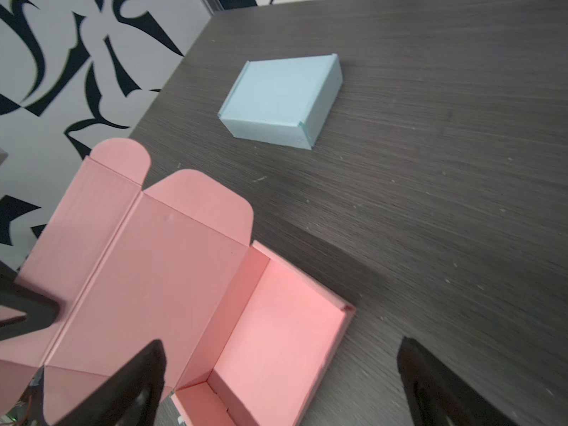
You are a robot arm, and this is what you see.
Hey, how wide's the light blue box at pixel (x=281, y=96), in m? 0.111 metres
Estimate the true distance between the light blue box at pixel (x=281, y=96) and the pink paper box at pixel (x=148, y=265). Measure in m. 0.240 metres
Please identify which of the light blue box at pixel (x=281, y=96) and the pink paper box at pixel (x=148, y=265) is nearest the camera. the pink paper box
